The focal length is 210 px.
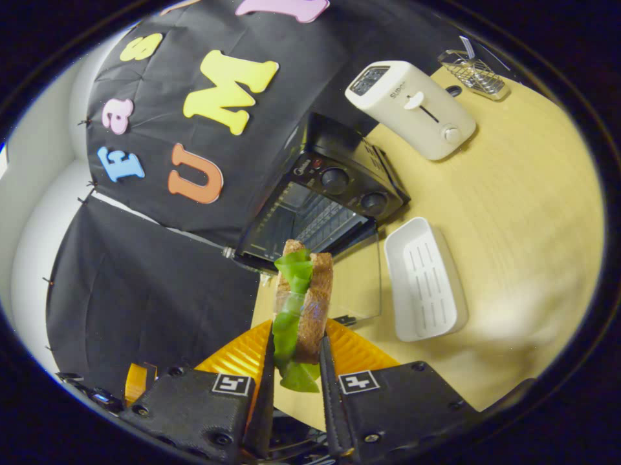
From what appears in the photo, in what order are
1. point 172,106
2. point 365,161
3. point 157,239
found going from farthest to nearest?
point 157,239
point 172,106
point 365,161

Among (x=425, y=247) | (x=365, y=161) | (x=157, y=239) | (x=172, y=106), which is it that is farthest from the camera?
(x=157, y=239)

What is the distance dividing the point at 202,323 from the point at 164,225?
0.704 m

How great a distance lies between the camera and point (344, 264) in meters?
0.389

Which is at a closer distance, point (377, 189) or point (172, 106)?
point (377, 189)

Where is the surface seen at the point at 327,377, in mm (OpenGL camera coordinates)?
(10, -74, -72)

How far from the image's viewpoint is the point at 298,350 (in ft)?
0.358

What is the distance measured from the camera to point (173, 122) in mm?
581

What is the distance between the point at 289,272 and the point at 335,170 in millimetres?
167

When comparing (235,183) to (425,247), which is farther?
(235,183)

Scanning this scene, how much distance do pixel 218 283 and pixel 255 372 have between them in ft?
3.987

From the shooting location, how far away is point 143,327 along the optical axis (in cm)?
83.6

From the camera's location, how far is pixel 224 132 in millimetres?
638

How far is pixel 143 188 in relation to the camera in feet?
2.574

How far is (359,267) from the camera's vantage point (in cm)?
34.7

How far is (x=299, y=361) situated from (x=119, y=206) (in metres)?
1.376

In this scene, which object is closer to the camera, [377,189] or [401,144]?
[377,189]

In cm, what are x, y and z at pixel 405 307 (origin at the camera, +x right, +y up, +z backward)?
(11.6, -9.9, -21.6)

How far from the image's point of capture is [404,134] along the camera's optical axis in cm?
24.9

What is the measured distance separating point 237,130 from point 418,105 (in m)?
0.637

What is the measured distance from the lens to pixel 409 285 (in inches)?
9.27

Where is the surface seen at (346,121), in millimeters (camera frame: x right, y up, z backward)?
(126, 405, -578)

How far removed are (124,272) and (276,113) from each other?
146.9cm
